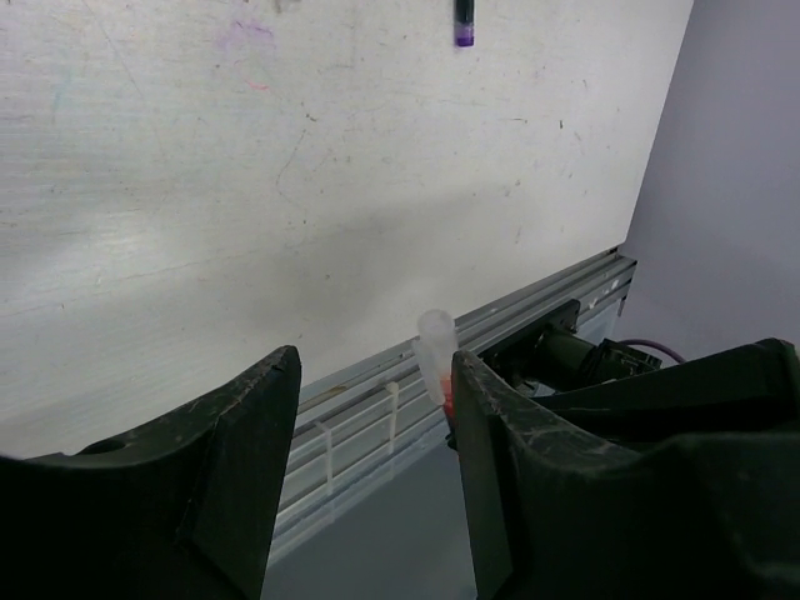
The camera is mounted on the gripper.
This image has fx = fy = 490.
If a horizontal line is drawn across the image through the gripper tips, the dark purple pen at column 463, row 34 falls above it.
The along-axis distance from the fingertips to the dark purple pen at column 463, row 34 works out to 22.3 cm.
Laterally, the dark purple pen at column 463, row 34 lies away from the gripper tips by 4.6 cm to the right.
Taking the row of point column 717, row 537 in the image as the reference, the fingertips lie above it.
